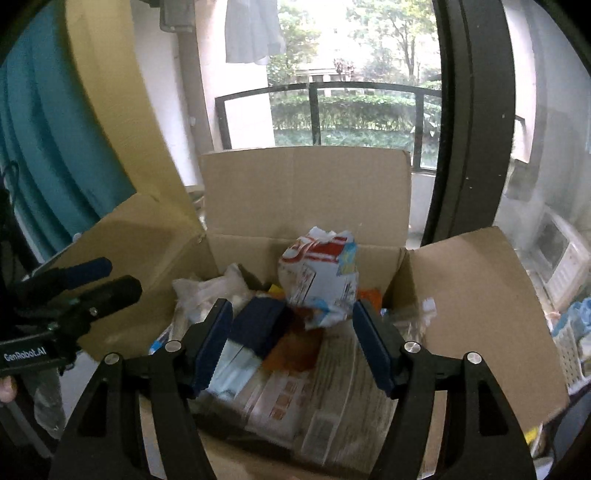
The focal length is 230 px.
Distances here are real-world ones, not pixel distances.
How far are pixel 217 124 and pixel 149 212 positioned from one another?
1595 mm

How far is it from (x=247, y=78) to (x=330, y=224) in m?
1.649

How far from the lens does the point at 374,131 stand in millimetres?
1427

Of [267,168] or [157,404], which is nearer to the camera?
[157,404]

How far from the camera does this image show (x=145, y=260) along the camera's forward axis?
8.95 inches

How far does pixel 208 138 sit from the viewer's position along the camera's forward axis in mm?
1529

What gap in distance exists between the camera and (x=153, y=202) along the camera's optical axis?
269 mm

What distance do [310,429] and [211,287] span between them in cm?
16.2

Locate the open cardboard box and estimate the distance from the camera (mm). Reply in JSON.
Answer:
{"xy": [307, 199], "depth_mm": 263}

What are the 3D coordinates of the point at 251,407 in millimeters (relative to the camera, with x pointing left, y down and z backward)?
(36, 145, -156)

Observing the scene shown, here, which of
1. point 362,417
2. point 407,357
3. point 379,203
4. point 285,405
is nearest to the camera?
point 407,357

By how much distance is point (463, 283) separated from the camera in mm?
158

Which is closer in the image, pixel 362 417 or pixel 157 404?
pixel 157 404

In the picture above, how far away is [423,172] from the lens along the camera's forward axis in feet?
4.607

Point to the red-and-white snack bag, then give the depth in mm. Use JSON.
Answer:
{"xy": [320, 273], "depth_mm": 164}

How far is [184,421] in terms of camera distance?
0.041m

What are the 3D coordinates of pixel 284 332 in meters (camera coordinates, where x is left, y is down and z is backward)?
(0.008, 0.084, -0.196)

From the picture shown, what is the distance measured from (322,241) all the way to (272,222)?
12.4 cm

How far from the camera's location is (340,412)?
0.125 meters
